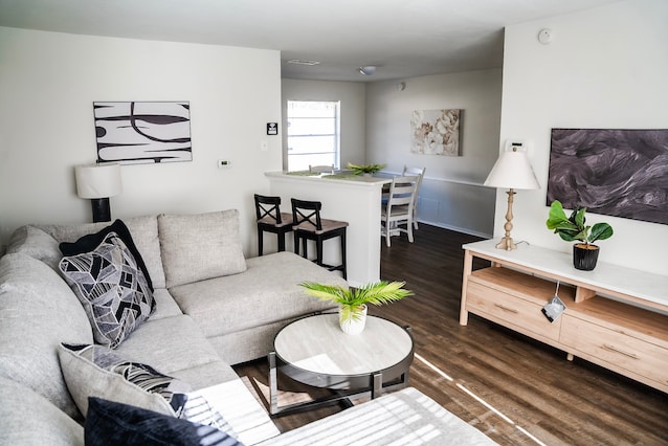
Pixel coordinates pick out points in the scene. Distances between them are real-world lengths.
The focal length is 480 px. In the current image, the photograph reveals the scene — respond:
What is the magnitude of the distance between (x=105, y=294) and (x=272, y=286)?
1.08 m

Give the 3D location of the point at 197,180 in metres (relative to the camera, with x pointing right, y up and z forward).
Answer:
(-1.35, 0.42, 4.75)

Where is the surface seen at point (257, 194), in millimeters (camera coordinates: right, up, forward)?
(-811, 303, 5063)

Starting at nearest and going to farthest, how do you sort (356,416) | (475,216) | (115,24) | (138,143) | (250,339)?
(356,416) → (250,339) → (115,24) → (138,143) → (475,216)

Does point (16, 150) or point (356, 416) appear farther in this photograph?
point (16, 150)

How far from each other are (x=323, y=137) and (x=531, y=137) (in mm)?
5163

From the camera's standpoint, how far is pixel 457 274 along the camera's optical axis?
16.9 ft

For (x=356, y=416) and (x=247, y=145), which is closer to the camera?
(x=356, y=416)

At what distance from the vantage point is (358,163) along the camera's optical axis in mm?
9009

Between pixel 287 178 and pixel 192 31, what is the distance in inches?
66.4

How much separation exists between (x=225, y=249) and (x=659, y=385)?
9.13 feet

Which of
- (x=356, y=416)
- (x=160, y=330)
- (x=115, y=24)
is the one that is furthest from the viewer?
(x=115, y=24)

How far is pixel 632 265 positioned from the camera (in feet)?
10.4

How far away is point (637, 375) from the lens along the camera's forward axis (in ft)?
9.02

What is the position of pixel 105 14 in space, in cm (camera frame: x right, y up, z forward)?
(-157, 143, 330)

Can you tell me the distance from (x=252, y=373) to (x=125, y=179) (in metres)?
2.35

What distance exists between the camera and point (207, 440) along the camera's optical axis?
108 cm

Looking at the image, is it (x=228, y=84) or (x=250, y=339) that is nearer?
(x=250, y=339)

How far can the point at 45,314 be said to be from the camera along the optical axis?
181cm

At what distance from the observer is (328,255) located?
4890 mm

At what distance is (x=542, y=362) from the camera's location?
3.22 m

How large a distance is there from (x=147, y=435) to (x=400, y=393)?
3.97 feet

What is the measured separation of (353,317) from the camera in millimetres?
2556
